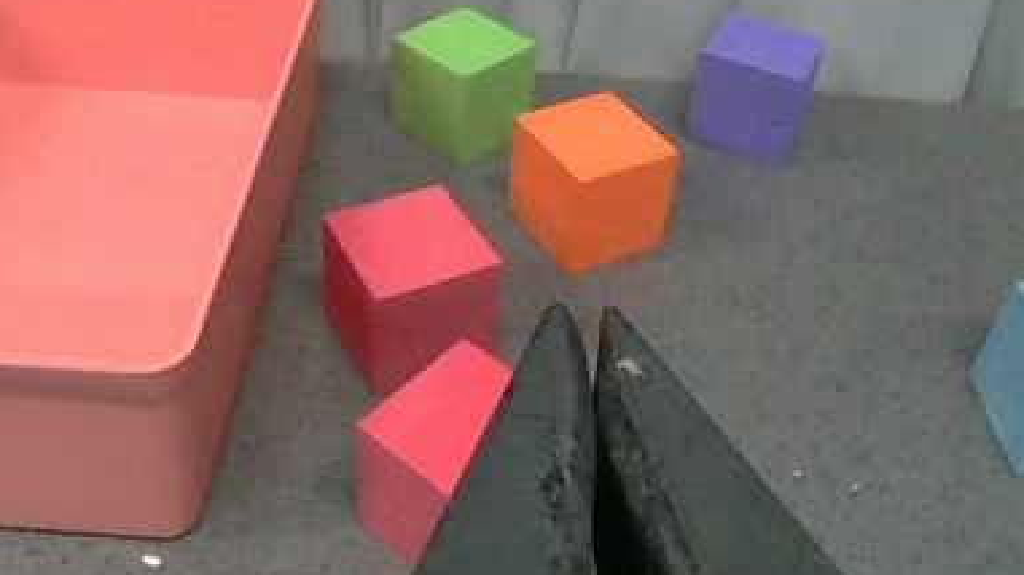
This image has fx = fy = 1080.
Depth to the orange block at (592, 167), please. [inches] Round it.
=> 20 in
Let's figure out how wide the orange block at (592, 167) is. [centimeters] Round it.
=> 9 cm
